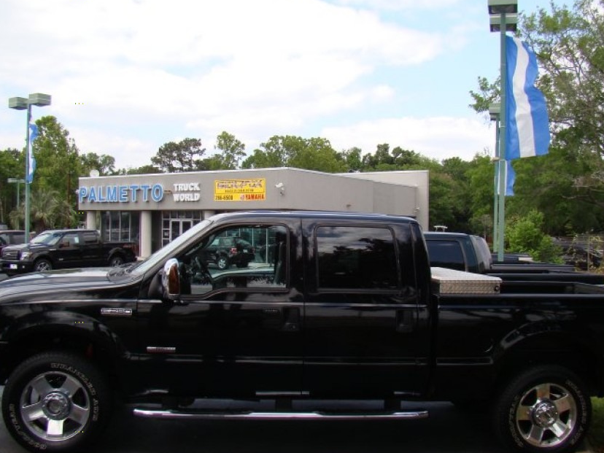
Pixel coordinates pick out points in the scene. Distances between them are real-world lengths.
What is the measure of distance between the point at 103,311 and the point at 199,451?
4.66ft

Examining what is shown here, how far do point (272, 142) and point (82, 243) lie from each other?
166ft

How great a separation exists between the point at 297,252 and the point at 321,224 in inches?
12.3

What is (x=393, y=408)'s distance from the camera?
485 cm

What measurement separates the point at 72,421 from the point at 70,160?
57981 millimetres

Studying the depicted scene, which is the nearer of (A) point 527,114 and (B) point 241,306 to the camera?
(B) point 241,306

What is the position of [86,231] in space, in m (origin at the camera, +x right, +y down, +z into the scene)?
(-8.55, 0.21, 23.78)

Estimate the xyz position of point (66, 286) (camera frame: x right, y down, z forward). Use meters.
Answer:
(-1.90, 0.48, 4.81)

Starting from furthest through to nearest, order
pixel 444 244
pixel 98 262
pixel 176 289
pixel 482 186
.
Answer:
pixel 482 186, pixel 98 262, pixel 444 244, pixel 176 289

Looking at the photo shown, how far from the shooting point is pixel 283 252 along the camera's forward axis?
4.85 metres

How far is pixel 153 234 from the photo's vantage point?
124ft

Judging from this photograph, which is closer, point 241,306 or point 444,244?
point 241,306

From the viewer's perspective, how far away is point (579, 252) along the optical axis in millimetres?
34147

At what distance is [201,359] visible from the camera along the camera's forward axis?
4655mm

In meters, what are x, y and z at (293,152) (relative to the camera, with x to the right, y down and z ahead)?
(-1.00, -8.75, 71.42)

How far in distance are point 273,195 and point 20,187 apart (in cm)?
4594

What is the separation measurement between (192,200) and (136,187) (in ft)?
15.4

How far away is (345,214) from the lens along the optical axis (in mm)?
4994

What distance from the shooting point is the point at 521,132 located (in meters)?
11.9

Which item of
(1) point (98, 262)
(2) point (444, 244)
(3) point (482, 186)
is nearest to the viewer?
(2) point (444, 244)

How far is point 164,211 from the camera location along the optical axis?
37501 mm

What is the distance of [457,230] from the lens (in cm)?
7417

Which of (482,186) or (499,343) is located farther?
(482,186)
